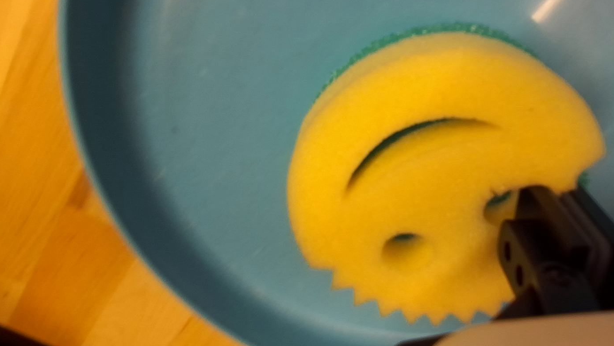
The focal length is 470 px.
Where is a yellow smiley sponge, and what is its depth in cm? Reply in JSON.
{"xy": [447, 123], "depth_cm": 14.0}
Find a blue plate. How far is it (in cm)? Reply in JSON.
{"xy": [200, 65], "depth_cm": 16.4}
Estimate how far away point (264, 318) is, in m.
0.216
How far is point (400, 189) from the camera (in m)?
0.146
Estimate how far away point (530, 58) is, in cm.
12.8
